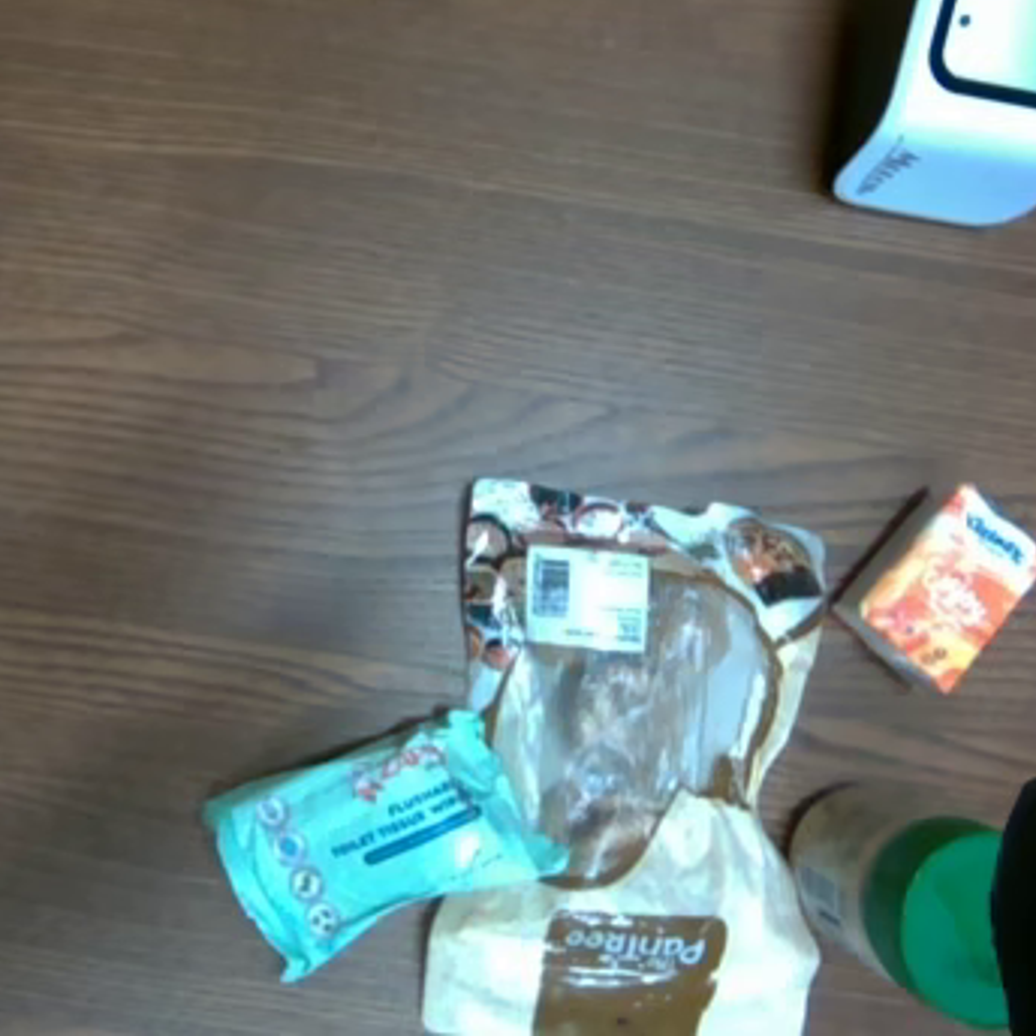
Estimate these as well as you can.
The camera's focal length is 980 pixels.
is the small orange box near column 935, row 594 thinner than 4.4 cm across no
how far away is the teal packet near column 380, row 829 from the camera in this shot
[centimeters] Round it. 37
